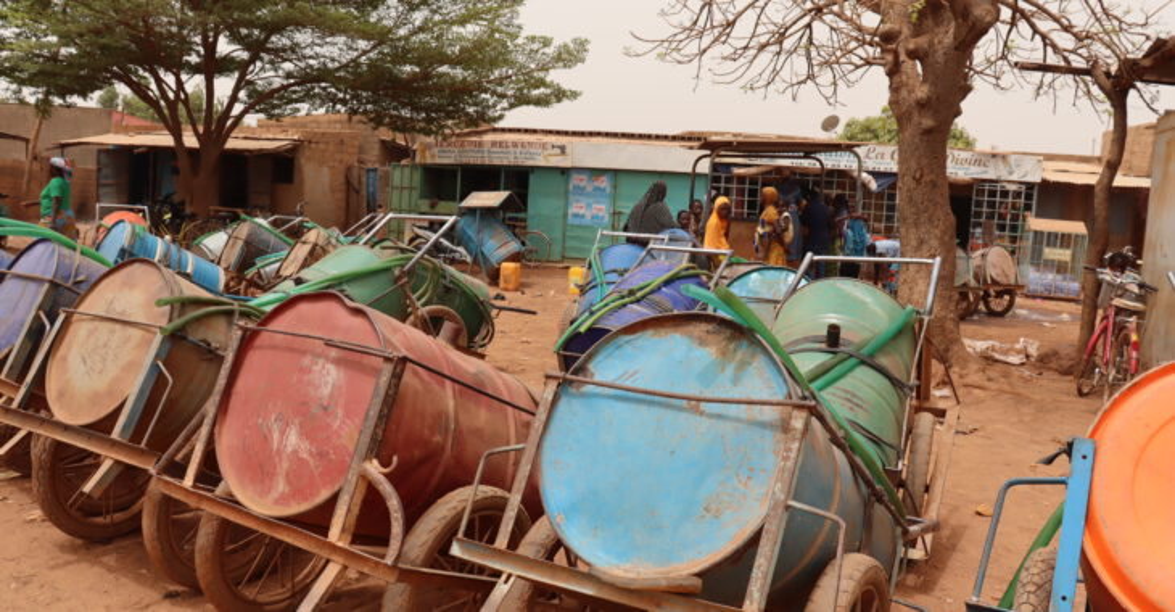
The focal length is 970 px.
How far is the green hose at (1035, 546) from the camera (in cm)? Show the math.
Endpoints: (1063, 502), (1002, 607)
True size: about 37.8 cm
Apparent size = sqrt((1063 - 1002)^2 + (607 - 502)^2) = 121 px
Depth = focal length * true size / apparent size = 970 * 37.8 / 121 = 303.0 cm
